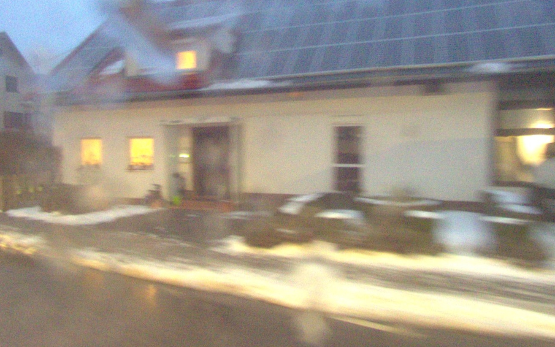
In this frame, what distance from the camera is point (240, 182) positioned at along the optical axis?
12994 mm

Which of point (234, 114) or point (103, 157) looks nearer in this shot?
point (234, 114)

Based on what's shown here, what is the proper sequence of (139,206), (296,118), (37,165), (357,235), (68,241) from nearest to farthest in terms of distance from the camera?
(357,235), (68,241), (296,118), (139,206), (37,165)

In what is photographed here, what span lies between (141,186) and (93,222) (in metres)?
3.70

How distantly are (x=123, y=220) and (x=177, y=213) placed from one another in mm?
1894

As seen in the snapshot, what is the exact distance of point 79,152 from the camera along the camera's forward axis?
50.4 ft

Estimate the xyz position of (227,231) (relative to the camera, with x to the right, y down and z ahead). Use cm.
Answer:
(-106, 119, 889)

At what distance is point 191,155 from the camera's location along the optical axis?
545 inches

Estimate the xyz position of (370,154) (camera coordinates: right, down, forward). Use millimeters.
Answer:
(2623, -526, 12179)

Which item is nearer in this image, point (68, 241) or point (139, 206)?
point (68, 241)

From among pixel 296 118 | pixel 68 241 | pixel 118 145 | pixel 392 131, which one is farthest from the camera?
pixel 118 145

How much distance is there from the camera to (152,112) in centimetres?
1421

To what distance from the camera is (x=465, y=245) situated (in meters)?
6.52

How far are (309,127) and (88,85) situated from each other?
26.8ft

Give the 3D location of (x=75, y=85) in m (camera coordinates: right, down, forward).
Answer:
(-7.41, -3.16, 14.96)

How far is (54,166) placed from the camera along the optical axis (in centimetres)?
1752

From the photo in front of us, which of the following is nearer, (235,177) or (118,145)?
(235,177)

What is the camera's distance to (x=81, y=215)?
11.9 meters

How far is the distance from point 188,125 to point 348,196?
18.6 ft

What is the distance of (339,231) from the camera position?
21.0 ft

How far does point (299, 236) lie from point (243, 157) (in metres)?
6.75

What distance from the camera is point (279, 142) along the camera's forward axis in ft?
42.4

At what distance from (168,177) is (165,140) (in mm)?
1422
